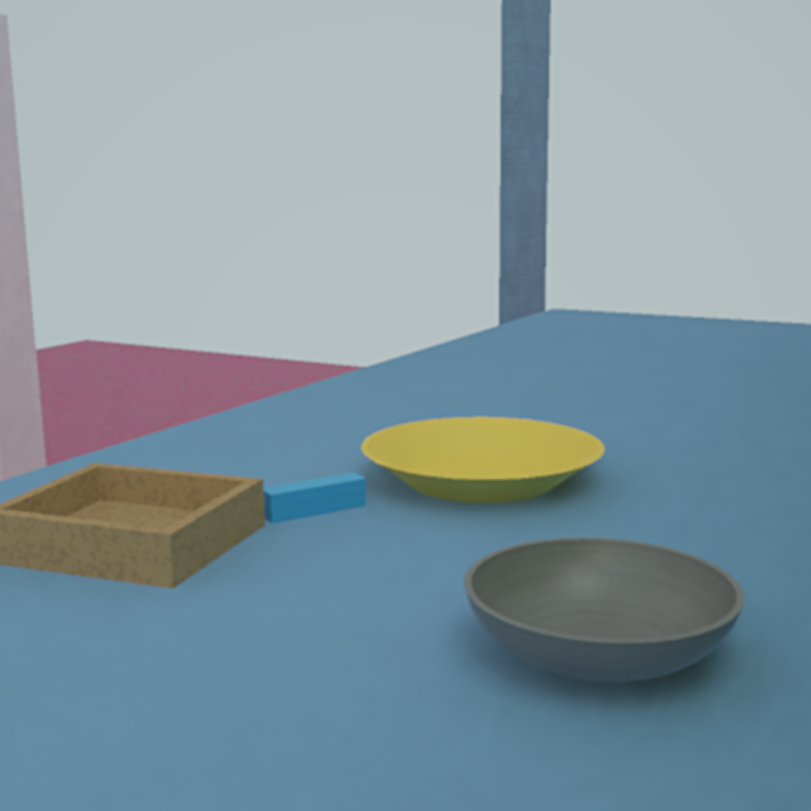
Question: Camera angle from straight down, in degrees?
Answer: 77

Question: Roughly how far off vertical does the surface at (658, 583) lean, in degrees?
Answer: 38

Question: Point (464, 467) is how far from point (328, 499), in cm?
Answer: 11.8

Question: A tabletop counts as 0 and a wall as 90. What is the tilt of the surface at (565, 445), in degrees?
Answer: 37

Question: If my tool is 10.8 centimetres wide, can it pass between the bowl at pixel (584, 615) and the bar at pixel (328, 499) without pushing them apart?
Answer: Yes.

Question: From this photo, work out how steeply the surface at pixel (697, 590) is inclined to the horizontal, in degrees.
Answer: 58

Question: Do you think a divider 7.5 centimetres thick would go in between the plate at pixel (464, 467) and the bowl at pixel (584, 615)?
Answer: Yes.

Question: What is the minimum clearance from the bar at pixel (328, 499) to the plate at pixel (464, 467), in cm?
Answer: 1.3

